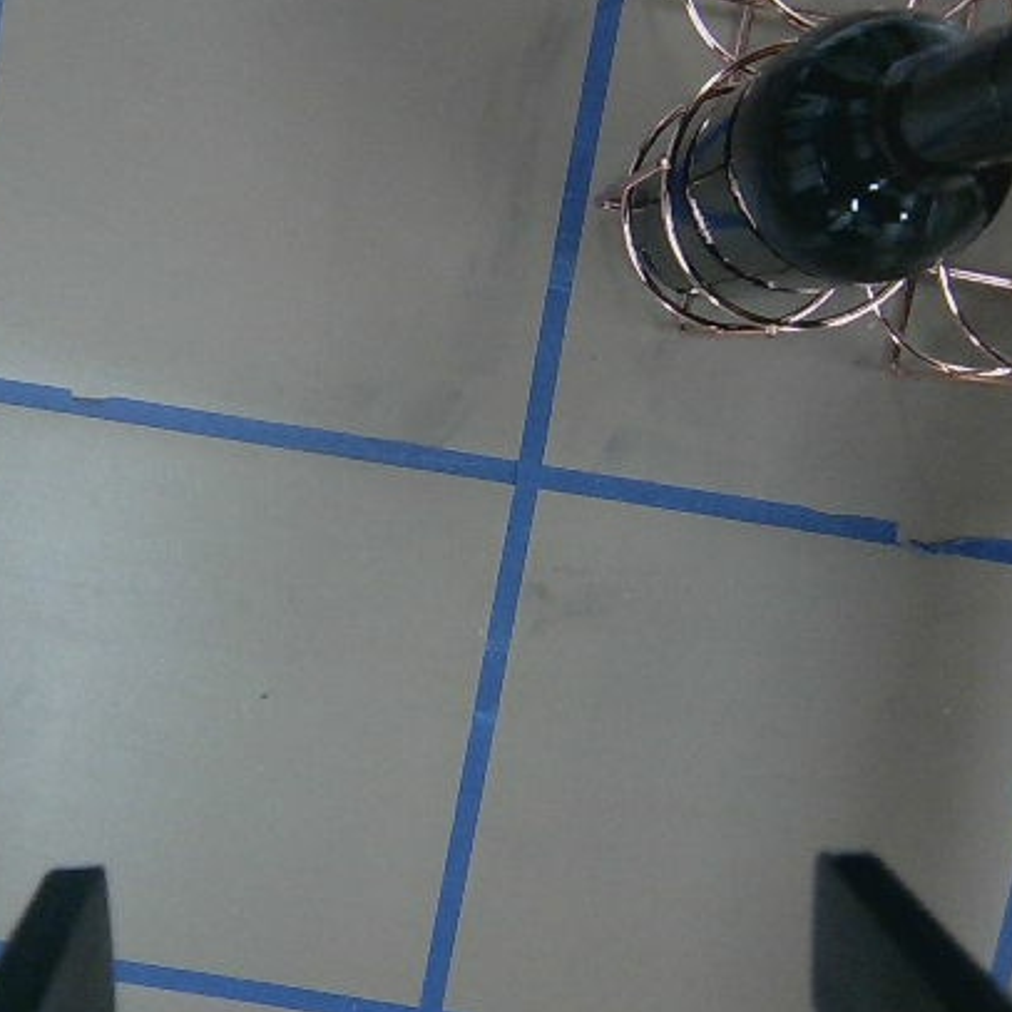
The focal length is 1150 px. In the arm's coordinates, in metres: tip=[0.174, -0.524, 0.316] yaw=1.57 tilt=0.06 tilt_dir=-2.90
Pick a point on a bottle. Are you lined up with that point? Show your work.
Bottle: at (846, 167)
Where the gripper would land: (412, 574)
Error right in the picture ≈ 0.108 m
Error up in the picture ≈ 0.127 m
Picture right, in the arm's axes = (cos(yaw), sin(yaw)) = (cos(1.57), sin(1.57)) = (0.001, 1.000)
Picture up, in the arm's axes = (-sin(yaw), cos(yaw)) = (-1.000, 0.001)
Move = error right × picture right + error up × picture up = 0.108 × (0.001, 1.000) + 0.127 × (-1.000, 0.001) = (-0.127, 0.108) m
Goal = tip + move = (0.174, -0.524) + (-0.127, 0.108) = (0.047, -0.416) m
Length of the move = √((-0.127)² + 0.108²) = 0.167 m
Lined up (within 0.02 m)? 0.167 ≥ 0.02, so no
